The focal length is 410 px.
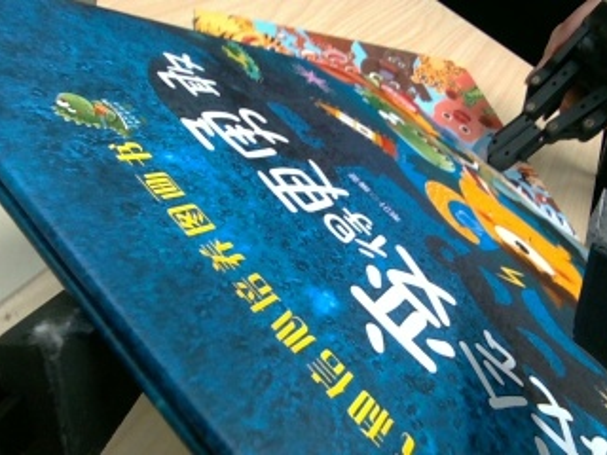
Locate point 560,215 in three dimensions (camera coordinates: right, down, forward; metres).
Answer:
(0.192, -0.009, 0.291)

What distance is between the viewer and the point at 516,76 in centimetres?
49.0

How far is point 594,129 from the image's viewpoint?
10.23 inches

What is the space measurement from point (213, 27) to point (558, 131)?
257 millimetres

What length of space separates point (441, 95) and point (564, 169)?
166mm

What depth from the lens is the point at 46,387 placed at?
0.057m

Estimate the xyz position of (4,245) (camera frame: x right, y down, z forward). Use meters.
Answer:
(-0.139, 0.008, 0.204)

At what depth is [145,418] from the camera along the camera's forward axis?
180 mm

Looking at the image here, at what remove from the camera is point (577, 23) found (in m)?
0.277

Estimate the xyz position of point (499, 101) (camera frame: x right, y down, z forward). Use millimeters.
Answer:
(218, -140, 438)

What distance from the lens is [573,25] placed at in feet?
0.919

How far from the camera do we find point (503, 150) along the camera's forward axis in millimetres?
280

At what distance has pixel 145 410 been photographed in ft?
0.596

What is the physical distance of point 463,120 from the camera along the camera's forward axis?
0.334 metres
